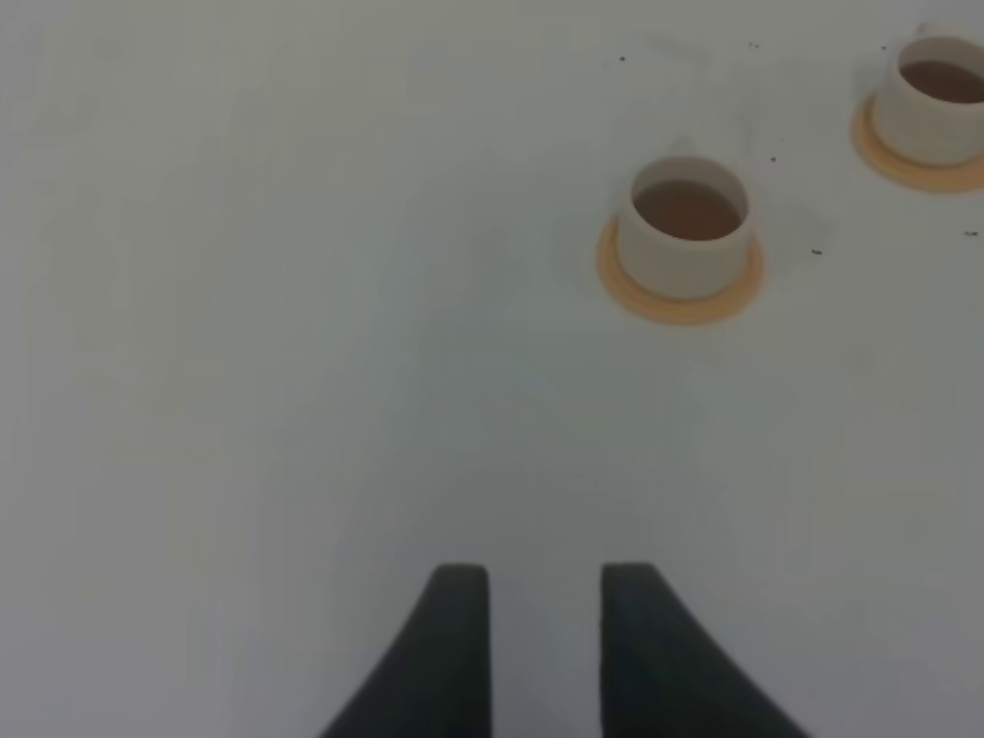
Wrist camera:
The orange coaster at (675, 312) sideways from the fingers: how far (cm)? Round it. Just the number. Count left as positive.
-5
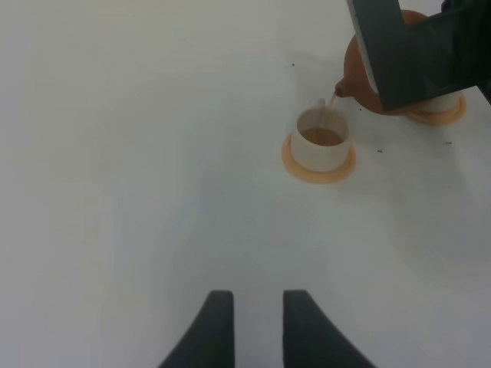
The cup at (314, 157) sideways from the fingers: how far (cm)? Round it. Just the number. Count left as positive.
-5
